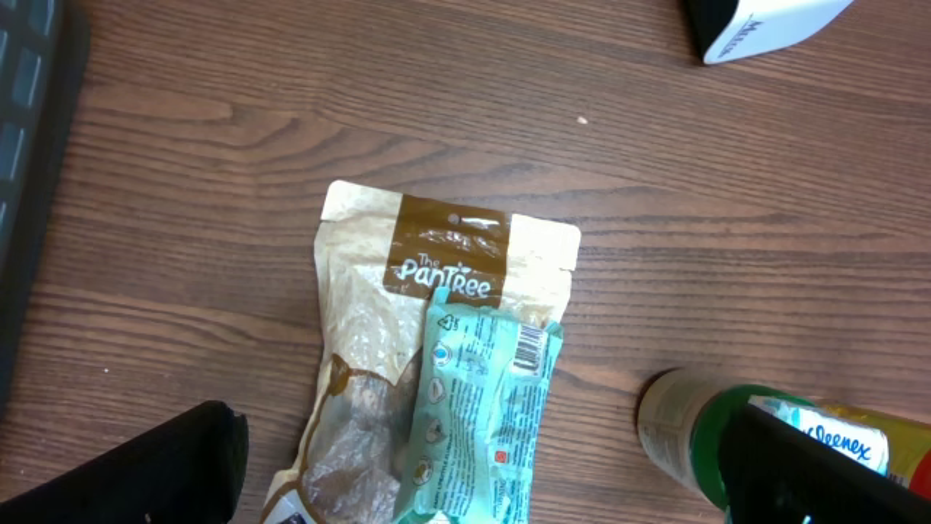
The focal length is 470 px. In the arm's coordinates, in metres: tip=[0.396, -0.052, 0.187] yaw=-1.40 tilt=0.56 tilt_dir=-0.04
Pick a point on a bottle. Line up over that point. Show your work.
Bottle: pixel (690, 402)
Going straight down, the gripper lands at: (427, 354)
Gap right in the picture ≈ 0.137 m
Gap up in the picture ≈ -0.024 m
Picture right, in the arm's axes = (cos(yaw), sin(yaw)) = (cos(-1.40), sin(-1.40)) = (0.170, -0.985)
Picture up, in the arm's axes = (-sin(yaw), cos(yaw)) = (0.985, 0.170)
Move = gap right · picture right + gap up · picture up = 0.137 · (0.170, -0.985) + (-0.024) · (0.985, 0.170) = (0.000, -0.139) m
Goal = tip + move = (0.396, -0.052) + (0.000, -0.139) = (0.396, -0.191) m
Length of the move = √(0.000² + (-0.139)²) = 0.139 m
Lined up already (within 0.02 m)? 0.139 ≥ 0.02, so no
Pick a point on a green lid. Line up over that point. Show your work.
Green lid: pixel (703, 466)
Going straight down, the gripper lands at: (427, 354)
Gap right in the picture ≈ 0.129 m
Gap up in the picture ≈ -0.049 m
Picture right, in the arm's axes = (cos(yaw), sin(yaw)) = (cos(-1.40), sin(-1.40)) = (0.170, -0.985)
Picture up, in the arm's axes = (-sin(yaw), cos(yaw)) = (0.985, 0.170)
Move = gap right · picture right + gap up · picture up = 0.129 · (0.170, -0.985) + (-0.049) · (0.985, 0.170) = (-0.026, -0.135) m
Goal = tip + move = (0.396, -0.052) + (-0.026, -0.135) = (0.370, -0.187) m
Length of the move = √((-0.026)² + (-0.135)²) = 0.137 m
Lined up already (within 0.02 m)? 0.137 ≥ 0.02, so no
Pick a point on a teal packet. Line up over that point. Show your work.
Teal packet: pixel (489, 354)
Going straight down, the gripper lands at: (427, 354)
Gap right in the picture ≈ 0.033 m
Gap up in the picture ≈ 0.000 m
Picture right, in the arm's axes = (cos(yaw), sin(yaw)) = (cos(-1.40), sin(-1.40)) = (0.170, -0.985)
Picture up, in the arm's axes = (-sin(yaw), cos(yaw)) = (0.985, 0.170)
Move = gap right · picture right + gap up · picture up = 0.033 · (0.170, -0.985) + 0.000 · (0.985, 0.170) = (0.006, -0.033) m
Goal = tip + move = (0.396, -0.052) + (0.006, -0.033) = (0.402, -0.085) m
Length of the move = √(0.006² + (-0.033)²) = 0.034 m
Lined up already (within 0.02 m)? 0.034 ≥ 0.02, so no
